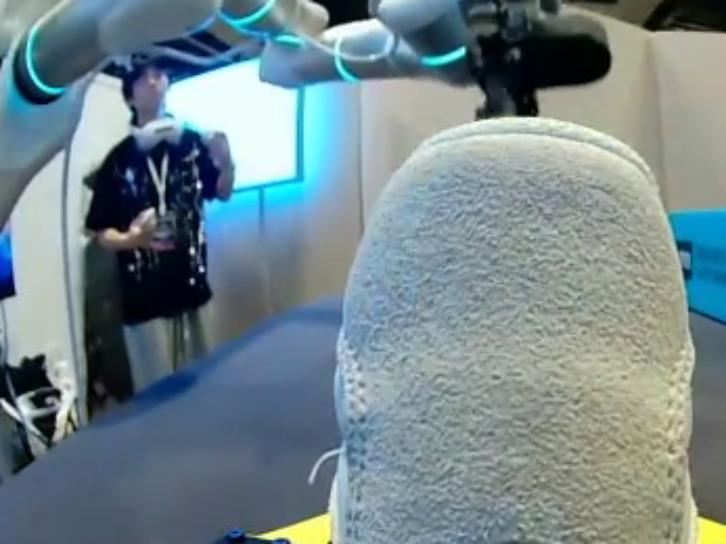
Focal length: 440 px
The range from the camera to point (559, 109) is 1.53 meters.
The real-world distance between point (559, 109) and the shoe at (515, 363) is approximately 1.76 meters.
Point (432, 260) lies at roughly 0.07 meters from the camera.
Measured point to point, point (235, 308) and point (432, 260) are 2.11 meters apart.
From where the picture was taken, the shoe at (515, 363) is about 0.06 meters away.
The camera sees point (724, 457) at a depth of 0.14 meters.
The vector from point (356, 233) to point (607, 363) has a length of 2.01 meters.
